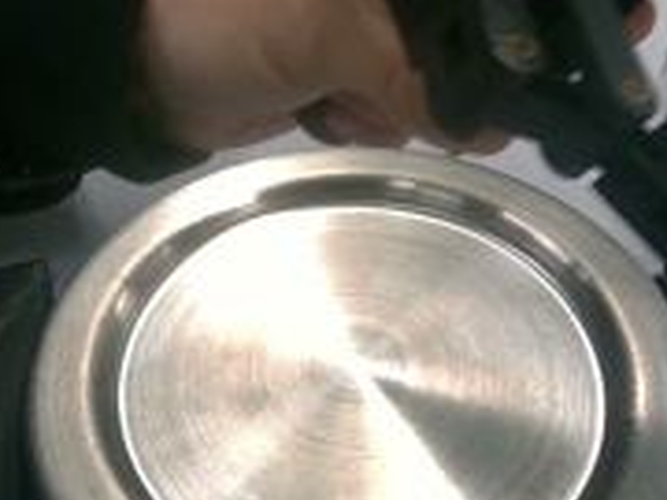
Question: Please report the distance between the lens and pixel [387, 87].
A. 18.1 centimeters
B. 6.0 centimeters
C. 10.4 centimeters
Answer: A

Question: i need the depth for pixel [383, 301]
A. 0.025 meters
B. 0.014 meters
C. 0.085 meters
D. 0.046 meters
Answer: C

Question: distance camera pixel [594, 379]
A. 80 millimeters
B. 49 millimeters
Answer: A

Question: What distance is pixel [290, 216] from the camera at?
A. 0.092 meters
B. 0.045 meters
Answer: A

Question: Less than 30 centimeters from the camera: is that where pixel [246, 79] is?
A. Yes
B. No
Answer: A

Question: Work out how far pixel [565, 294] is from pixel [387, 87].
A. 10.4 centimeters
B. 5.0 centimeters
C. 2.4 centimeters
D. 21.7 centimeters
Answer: A

